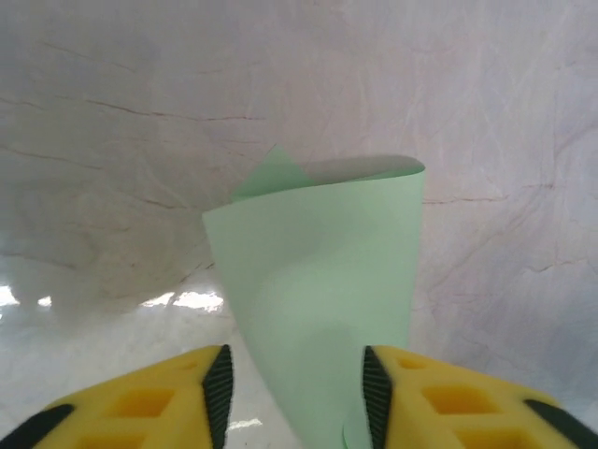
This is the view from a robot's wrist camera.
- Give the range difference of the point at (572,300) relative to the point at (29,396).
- The gap is 15cm.
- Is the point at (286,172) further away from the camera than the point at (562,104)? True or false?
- False
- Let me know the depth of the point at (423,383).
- 7cm, roughly.
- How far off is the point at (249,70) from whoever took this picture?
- Around 10cm.
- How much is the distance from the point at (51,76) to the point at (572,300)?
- It's about 30cm.
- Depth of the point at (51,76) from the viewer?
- Around 8cm.
